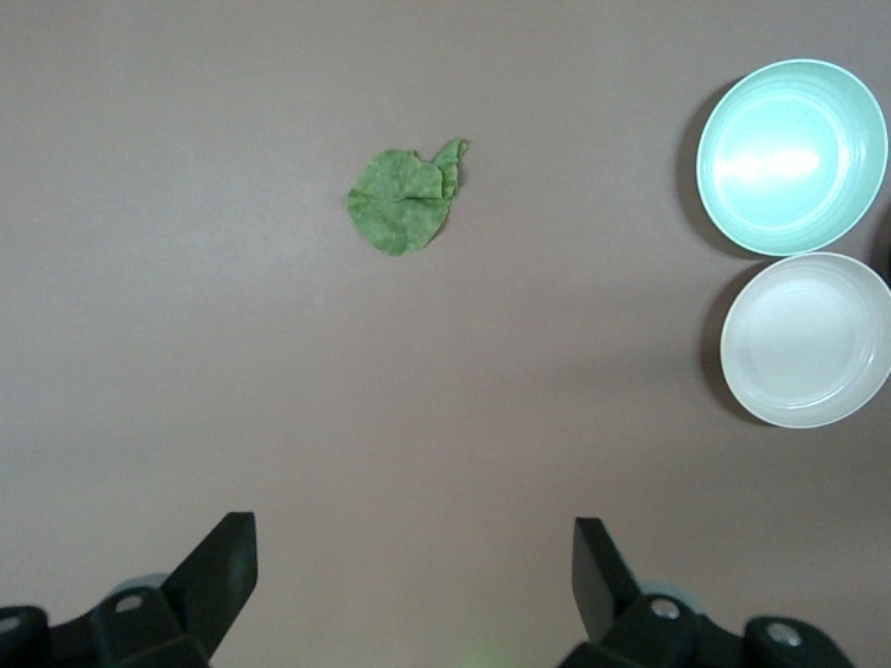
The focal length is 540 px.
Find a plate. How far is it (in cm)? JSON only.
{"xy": [805, 337], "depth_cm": 60.7}
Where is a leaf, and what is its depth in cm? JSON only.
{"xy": [400, 198], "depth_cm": 58.9}
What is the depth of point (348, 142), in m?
0.587
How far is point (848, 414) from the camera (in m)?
0.606
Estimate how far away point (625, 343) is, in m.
0.619
